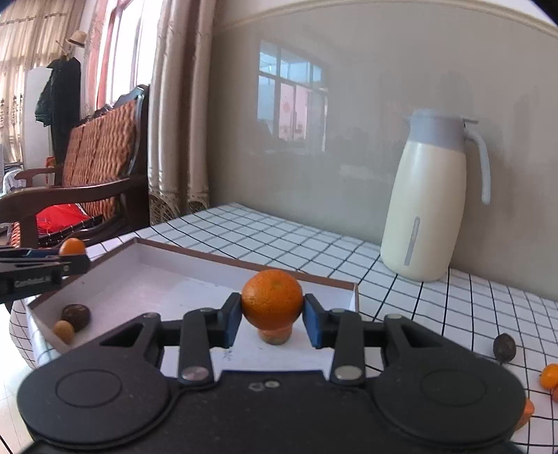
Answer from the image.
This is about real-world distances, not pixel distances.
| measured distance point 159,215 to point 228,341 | 72 cm |
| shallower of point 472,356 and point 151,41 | point 472,356 |
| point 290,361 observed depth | 23 cm |
